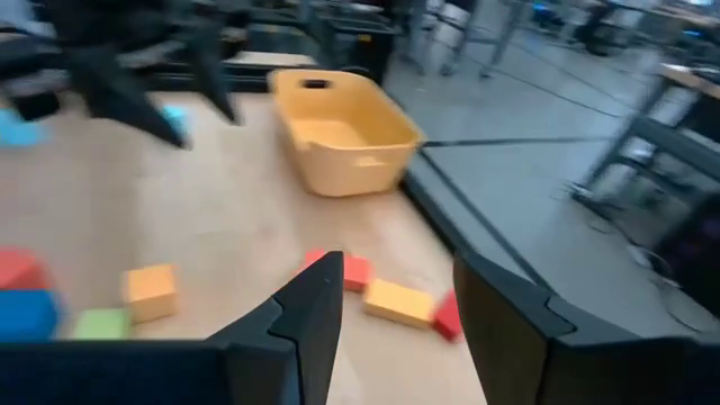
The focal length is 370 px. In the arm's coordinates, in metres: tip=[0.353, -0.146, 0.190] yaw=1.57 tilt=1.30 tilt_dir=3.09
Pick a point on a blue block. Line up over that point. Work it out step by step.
Blue block: pixel (28, 309)
Spot straight below the gripper: below the image
Gap right in the image ≈ -0.202 m
Gap up in the image ≈ 0.073 m
Image right, in the arm's axes = (cos(yaw), sin(yaw)) = (cos(1.57), sin(1.57)) = (0.001, 1.000)
Image up, in the arm's axes = (-sin(yaw), cos(yaw)) = (-1.000, 0.001)
Move = gap right · image right + gap up · image up = -0.202 · (0.001, 1.000) + 0.073 · (-1.000, 0.001) = (-0.073, -0.202) m
Goal = tip + move = (0.353, -0.146) + (-0.073, -0.202) = (0.280, -0.348) m
Distance to move = √((-0.073)² + (-0.202)²) = 0.215 m
Lined up already (within 0.02 m)? 0.215 ≥ 0.02, so no
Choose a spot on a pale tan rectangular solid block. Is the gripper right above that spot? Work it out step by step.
Pale tan rectangular solid block: pixel (151, 294)
Spot straight below the gripper: below the image
Gap right in the image ≈ -0.136 m
Gap up in the image ≈ 0.098 m
Image right, in the arm's axes = (cos(yaw), sin(yaw)) = (cos(1.57), sin(1.57)) = (0.001, 1.000)
Image up, in the arm's axes = (-sin(yaw), cos(yaw)) = (-1.000, 0.001)
Move = gap right · image right + gap up · image up = -0.136 · (0.001, 1.000) + 0.098 · (-1.000, 0.001) = (-0.098, -0.136) m
Goal = tip + move = (0.353, -0.146) + (-0.098, -0.136) = (0.255, -0.282) m
Distance to move = √((-0.098)² + (-0.136)²) = 0.168 m
Lined up (within 0.02 m)? 0.168 ≥ 0.02, so no
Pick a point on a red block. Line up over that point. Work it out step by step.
Red block: pixel (446, 322)
Spot straight below the gripper: below the image
Gap right in the image ≈ 0.099 m
Gap up in the image ≈ 0.122 m
Image right, in the arm's axes = (cos(yaw), sin(yaw)) = (cos(1.57), sin(1.57)) = (0.001, 1.000)
Image up, in the arm's axes = (-sin(yaw), cos(yaw)) = (-1.000, 0.001)
Move = gap right · image right + gap up · image up = 0.099 · (0.001, 1.000) + 0.122 · (-1.000, 0.001) = (-0.122, 0.099) m
Goal = tip + move = (0.353, -0.146) + (-0.122, 0.099) = (0.231, -0.047) m
Distance to move = √((-0.122)² + 0.099²) = 0.157 m
Lined up already (within 0.02 m)? 0.157 ≥ 0.02, so no
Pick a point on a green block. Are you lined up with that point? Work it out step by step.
Green block: pixel (104, 324)
Spot straight below the gripper: below the image
Gap right in the image ≈ -0.161 m
Gap up in the image ≈ 0.078 m
Image right, in the arm's axes = (cos(yaw), sin(yaw)) = (cos(1.57), sin(1.57)) = (0.001, 1.000)
Image up, in the arm's axes = (-sin(yaw), cos(yaw)) = (-1.000, 0.001)
Move = gap right · image right + gap up · image up = -0.161 · (0.001, 1.000) + 0.078 · (-1.000, 0.001) = (-0.078, -0.161) m
Goal = tip + move = (0.353, -0.146) + (-0.078, -0.161) = (0.275, -0.307) m
Distance to move = √((-0.078)² + (-0.161)²) = 0.179 m
Lined up (within 0.02 m)? 0.179 ≥ 0.02, so no
